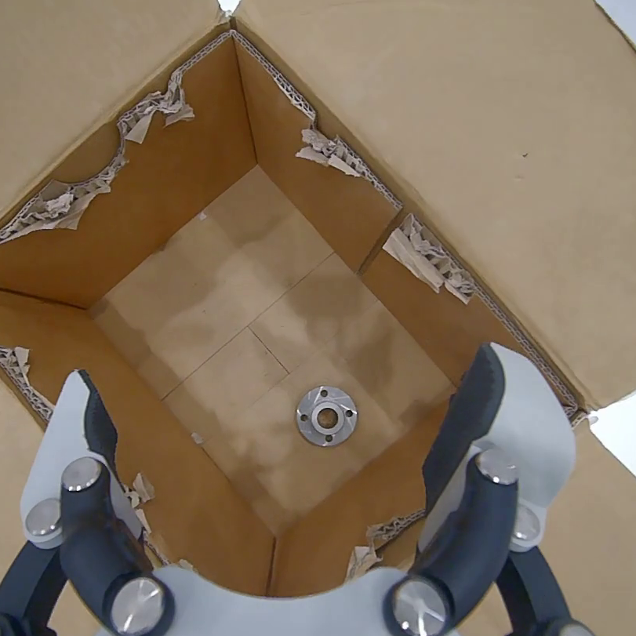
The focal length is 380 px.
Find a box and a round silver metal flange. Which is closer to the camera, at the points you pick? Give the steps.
Box: pixel (419, 155), depth: about 20.0 cm
Round silver metal flange: pixel (325, 414), depth: about 35.9 cm
Depths: 20.0 < 35.9
Closer to the camera: box
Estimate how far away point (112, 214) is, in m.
0.28
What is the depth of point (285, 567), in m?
0.30
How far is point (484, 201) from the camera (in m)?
0.20
